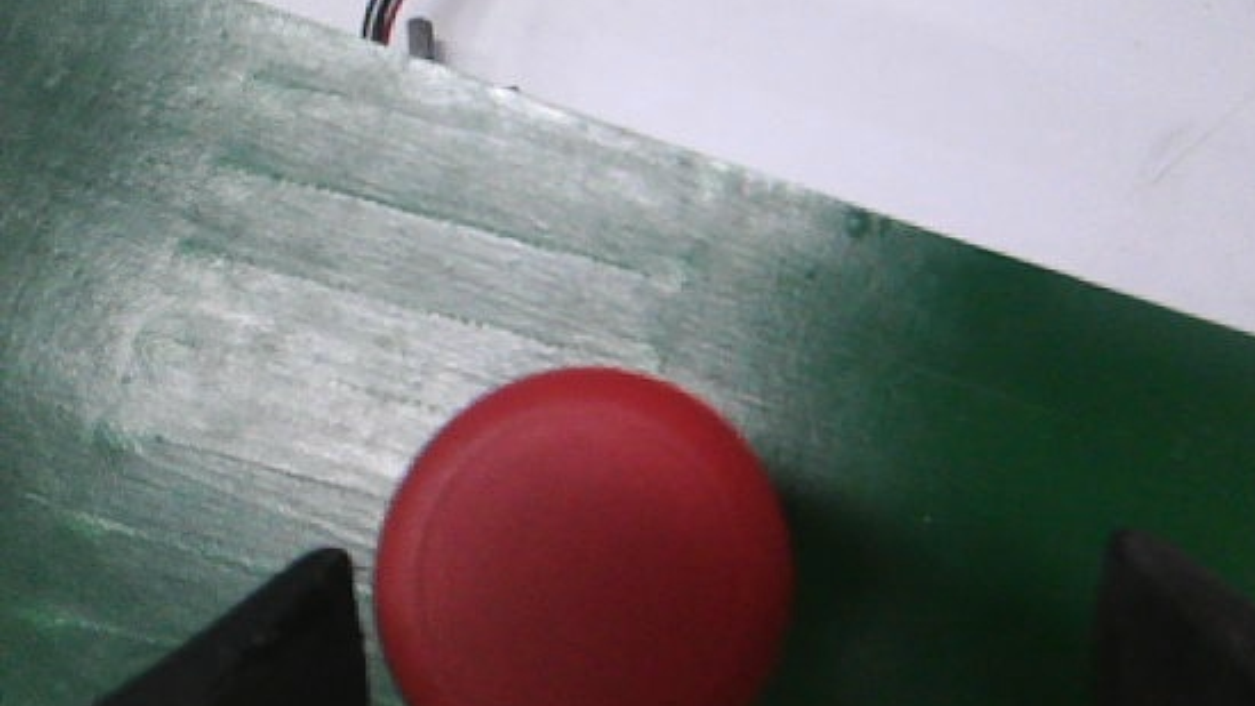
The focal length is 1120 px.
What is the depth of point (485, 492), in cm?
11.2
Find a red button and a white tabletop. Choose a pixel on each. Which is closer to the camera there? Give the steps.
Red button: pixel (584, 581), depth ≈ 11.0 cm
White tabletop: pixel (1027, 53), depth ≈ 27.0 cm
Comparison: 11.0 < 27.0
Closer: red button
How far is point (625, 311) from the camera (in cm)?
18.3
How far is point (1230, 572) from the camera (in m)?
0.18
